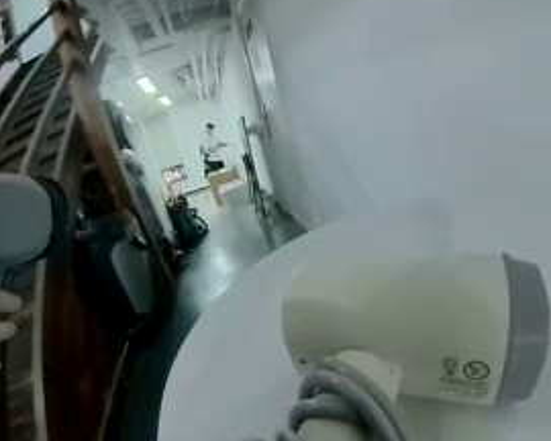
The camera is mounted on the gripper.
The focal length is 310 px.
[request] Point <466, 92> vs the wooden stair rail at <94, 127>: is the first one nearer the camera? Reply YES or NO.
[reply] YES.
[request] Give me the range from the camera to point <288, 17>. In m, please.
[reply] Point <288, 17> sits about 1.80 m away.
[request] Along the viewing direction, how far away is point <207, 25>, in m?
[reply] Depth: 3.93 m.
